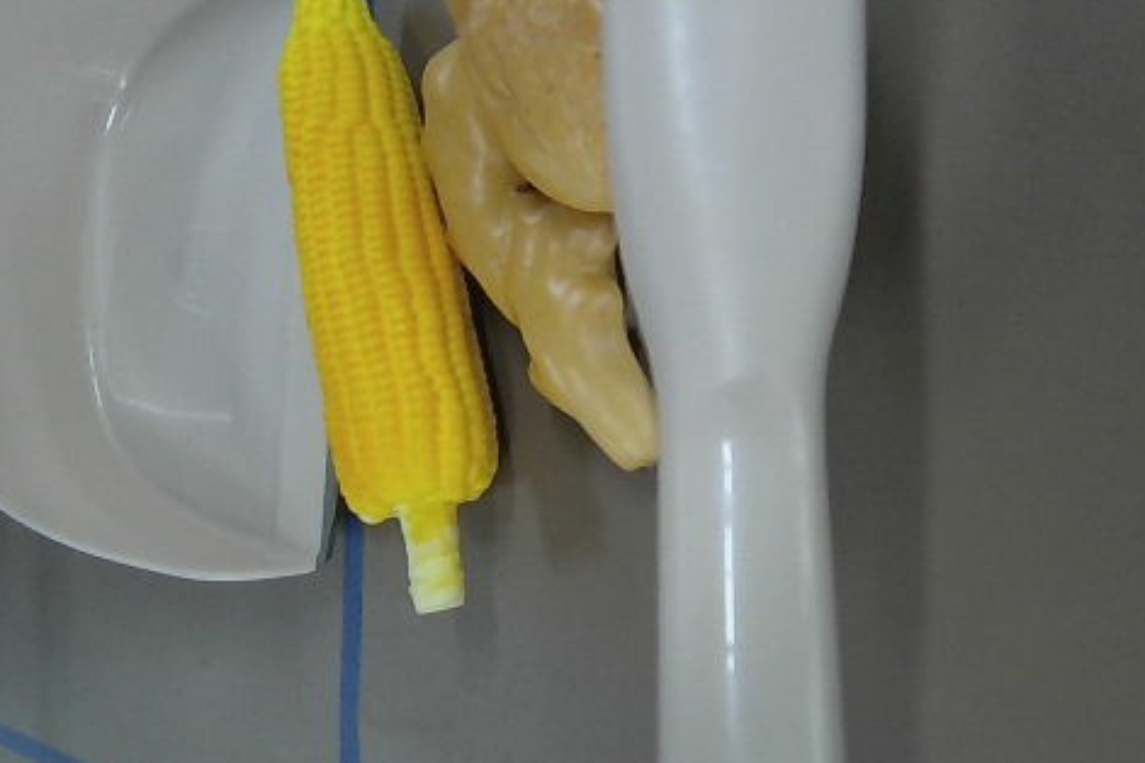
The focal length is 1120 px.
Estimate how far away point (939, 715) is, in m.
0.277
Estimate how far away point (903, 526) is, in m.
0.280
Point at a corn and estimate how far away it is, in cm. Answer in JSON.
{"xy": [397, 355], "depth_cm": 32.6}
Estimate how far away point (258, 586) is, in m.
0.430
